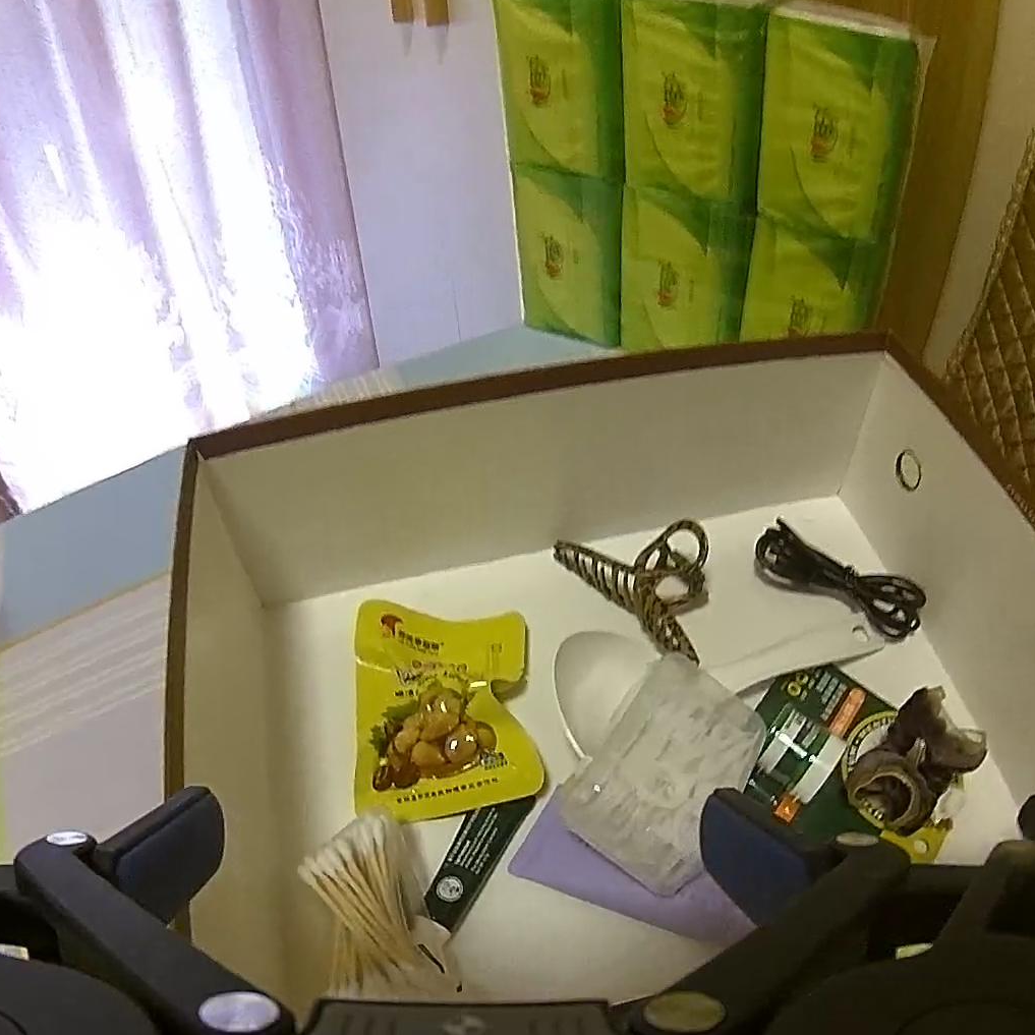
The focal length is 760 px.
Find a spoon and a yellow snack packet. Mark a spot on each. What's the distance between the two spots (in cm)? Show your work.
Spoon: at (598, 668), depth ≈ 33.0 cm
Yellow snack packet: at (440, 746), depth ≈ 32.2 cm
Gap in the image plane ≈ 7.7 cm
Depth gap = 33.0 - 32.2 = 0.8 cm
Distance = sqrt(gap in the image plane^2 + depth gap^2) = sqrt(7.7^2 + 0.8^2) = 7.7 cm
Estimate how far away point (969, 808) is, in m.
0.29
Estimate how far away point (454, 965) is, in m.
0.28
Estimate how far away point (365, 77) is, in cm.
88.2
